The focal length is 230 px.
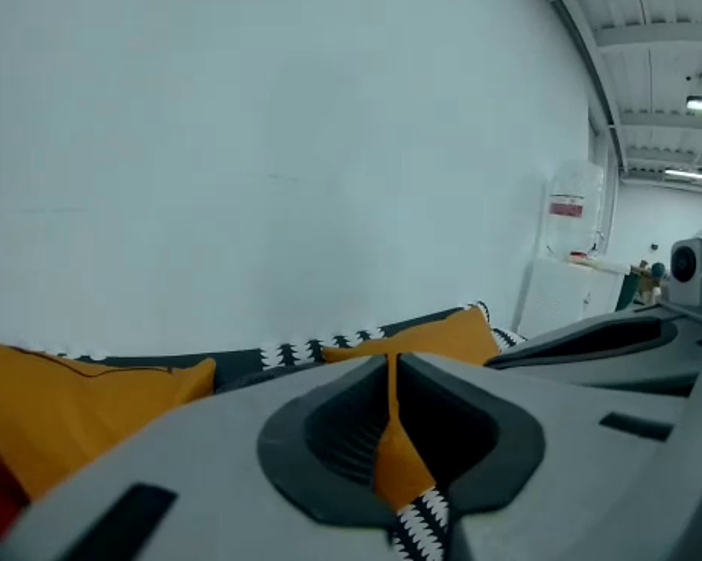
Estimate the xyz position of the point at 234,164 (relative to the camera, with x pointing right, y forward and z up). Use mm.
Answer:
(-232, 394, 214)

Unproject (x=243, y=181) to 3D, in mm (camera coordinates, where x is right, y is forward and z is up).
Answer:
(-216, 412, 186)

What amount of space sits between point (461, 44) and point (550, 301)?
4.019ft

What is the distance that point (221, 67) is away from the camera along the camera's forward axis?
307mm

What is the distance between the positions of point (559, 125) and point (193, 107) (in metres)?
1.814

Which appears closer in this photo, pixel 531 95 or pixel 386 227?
pixel 386 227

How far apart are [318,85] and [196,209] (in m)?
0.358

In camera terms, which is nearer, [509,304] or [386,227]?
[386,227]

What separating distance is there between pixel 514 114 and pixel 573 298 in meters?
0.918

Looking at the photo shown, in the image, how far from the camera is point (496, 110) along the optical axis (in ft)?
1.997

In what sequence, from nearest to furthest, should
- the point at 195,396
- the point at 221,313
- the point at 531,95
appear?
the point at 195,396 → the point at 221,313 → the point at 531,95

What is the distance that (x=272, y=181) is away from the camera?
17.12 inches

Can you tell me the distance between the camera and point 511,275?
0.959 m

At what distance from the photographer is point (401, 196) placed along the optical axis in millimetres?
569

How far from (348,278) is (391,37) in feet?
2.165

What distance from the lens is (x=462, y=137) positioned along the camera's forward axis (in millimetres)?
586

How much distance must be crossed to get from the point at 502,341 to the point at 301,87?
1.019 metres

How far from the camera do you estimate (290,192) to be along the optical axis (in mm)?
457

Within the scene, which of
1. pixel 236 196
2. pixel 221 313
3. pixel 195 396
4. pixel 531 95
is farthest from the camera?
pixel 531 95

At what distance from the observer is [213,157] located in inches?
14.65

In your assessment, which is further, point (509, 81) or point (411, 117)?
point (509, 81)

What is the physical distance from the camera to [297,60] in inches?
13.91

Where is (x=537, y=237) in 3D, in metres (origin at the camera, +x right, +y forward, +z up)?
(1.018, 0.995, 0.206)
